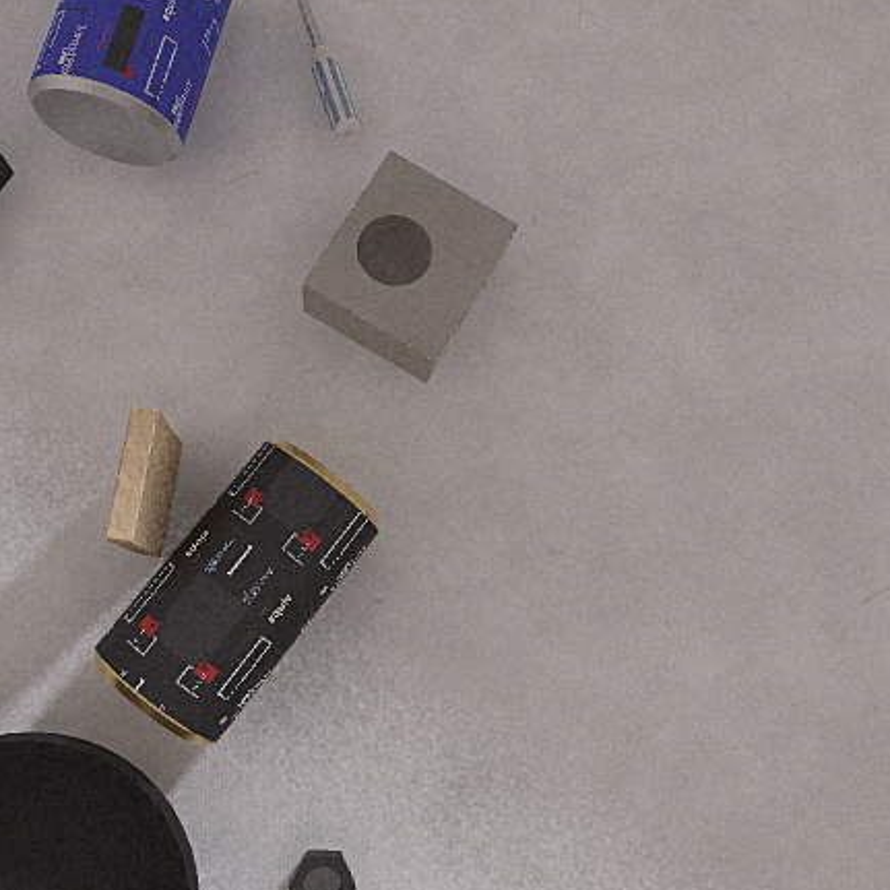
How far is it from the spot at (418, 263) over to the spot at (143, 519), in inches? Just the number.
7.2

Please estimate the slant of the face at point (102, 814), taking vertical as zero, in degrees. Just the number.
90

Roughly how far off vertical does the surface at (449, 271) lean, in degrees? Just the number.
90

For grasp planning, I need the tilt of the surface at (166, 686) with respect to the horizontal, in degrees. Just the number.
7

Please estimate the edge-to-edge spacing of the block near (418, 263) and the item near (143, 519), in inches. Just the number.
3.5

